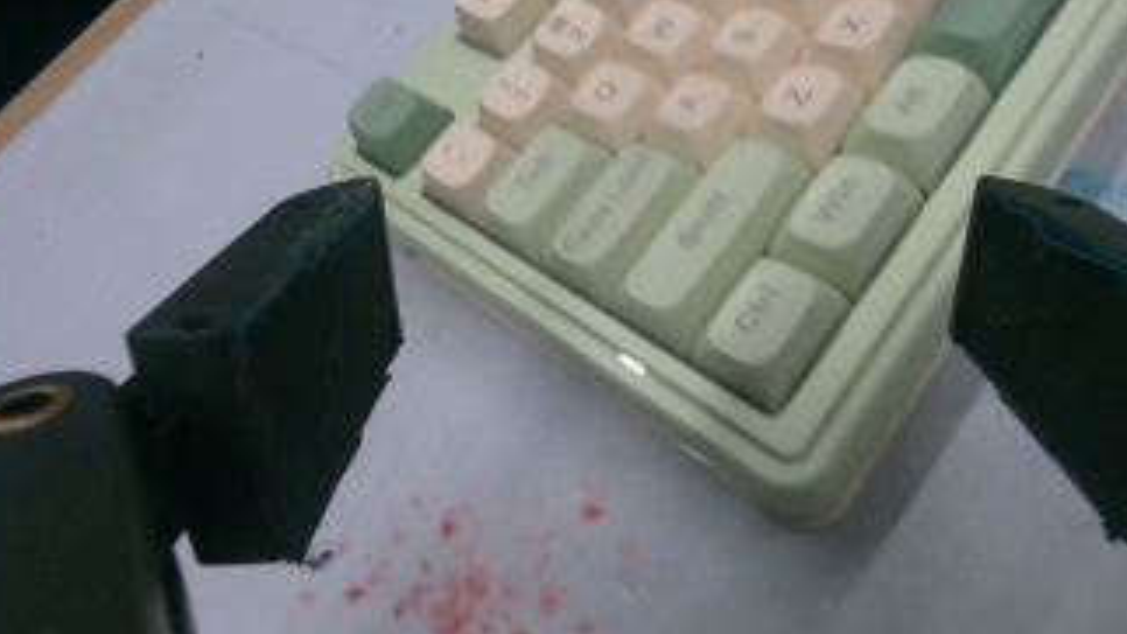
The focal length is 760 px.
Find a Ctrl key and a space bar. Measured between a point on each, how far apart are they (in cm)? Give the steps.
Ctrl key: at (768, 334), depth ≈ 12.0 cm
Space bar: at (999, 5), depth ≈ 13.6 cm
Gap in the image plane ≈ 7.3 cm
Depth gap = 13.6 - 12.0 = 1.6 cm
Straight-line distance = √(gap in the image plane² + depth gap²) = √(7.3² + 1.6²) = 7.5 cm
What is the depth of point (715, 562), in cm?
13.4
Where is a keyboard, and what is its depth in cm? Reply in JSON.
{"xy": [768, 40], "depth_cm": 15.0}
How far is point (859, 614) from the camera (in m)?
0.122
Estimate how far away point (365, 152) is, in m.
0.180
